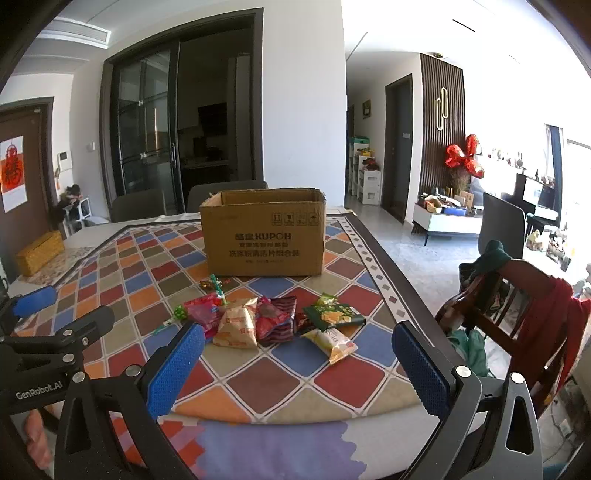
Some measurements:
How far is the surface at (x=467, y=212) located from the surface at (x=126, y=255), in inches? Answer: About 117.8 inches apart.
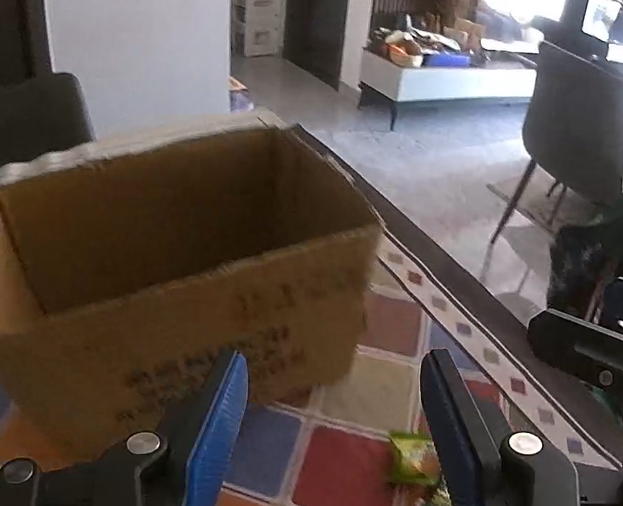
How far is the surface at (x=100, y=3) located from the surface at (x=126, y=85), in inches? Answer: About 11.5 inches apart.
